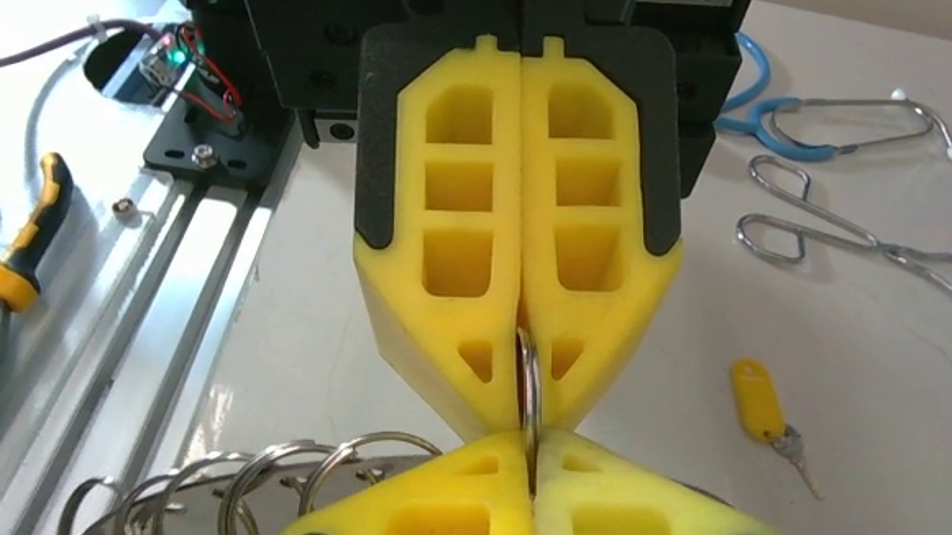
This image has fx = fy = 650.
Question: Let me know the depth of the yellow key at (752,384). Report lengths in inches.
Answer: 13.5 in

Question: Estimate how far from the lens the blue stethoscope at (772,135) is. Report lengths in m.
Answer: 0.496 m

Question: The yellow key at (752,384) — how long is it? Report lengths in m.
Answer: 0.045 m

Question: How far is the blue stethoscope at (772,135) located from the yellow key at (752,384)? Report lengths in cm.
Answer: 22.9 cm

